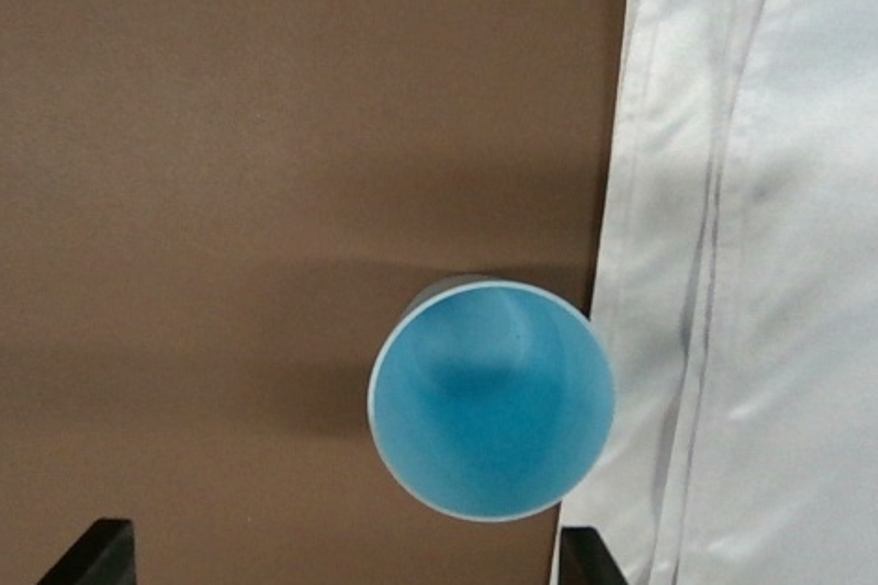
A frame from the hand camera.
Relative to where the blue cup at (493, 390) is in the frame, is the cloth at (783, 492) up or down? -> down
Which direction, right or left, would a robot push the cloth at (783, 492) to get it to the blue cup at (493, 390)? -> left
